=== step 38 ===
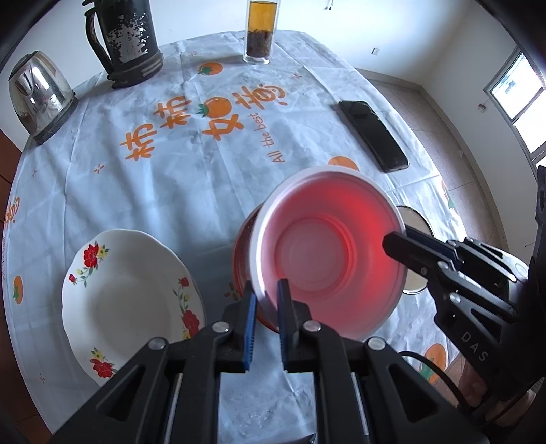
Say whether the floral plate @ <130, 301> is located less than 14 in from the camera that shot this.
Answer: Yes
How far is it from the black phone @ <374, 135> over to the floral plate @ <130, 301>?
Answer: Around 16.8 in
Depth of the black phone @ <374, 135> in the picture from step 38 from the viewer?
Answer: Around 11.8 in
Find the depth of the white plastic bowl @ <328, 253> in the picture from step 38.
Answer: Around 6.6 in
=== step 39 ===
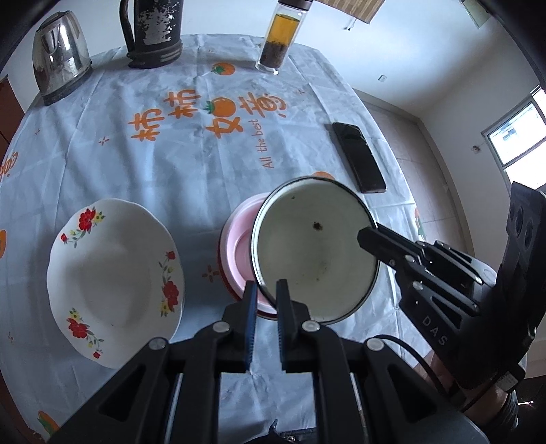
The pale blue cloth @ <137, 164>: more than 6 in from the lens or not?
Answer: Yes
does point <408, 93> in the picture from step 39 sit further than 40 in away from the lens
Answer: Yes
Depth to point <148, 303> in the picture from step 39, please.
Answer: Around 7.4 in
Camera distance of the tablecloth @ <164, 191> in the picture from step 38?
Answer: Around 9.2 in
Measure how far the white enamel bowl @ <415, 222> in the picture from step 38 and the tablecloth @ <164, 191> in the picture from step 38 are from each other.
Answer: Around 12.7 in
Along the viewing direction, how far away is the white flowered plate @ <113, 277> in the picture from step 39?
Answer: Around 7.3 in
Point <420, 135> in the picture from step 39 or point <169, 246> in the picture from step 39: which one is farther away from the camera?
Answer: Point <420, 135> in the picture from step 39
